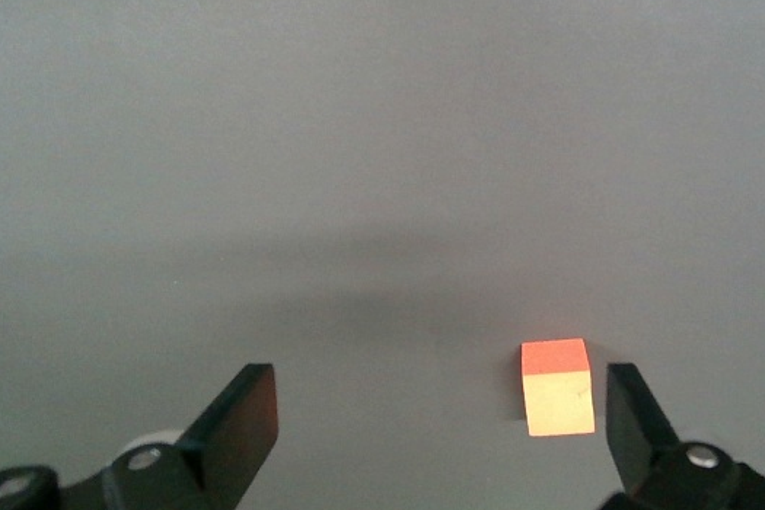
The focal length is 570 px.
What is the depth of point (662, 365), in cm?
55.4
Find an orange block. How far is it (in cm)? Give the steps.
Location: (555, 365)
Endpoints: (553, 341), (561, 434)
Size in pixels = √((561 - 553)² + (434 - 341)²) = 93 px
True size ≈ 8.3 cm
Distance = focal length × true size / size in pixels = 570 × 8.3 / 93 = 50.9 cm
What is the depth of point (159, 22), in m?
0.526
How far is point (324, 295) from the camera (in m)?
0.569
